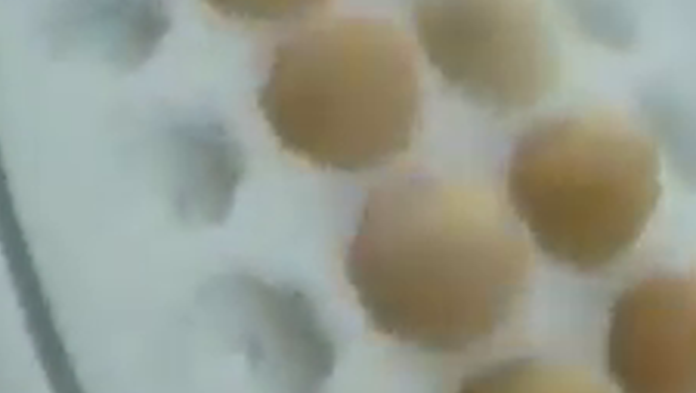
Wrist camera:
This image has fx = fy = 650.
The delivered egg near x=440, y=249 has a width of 4.3 cm.
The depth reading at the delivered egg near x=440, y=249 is 15.0 cm.
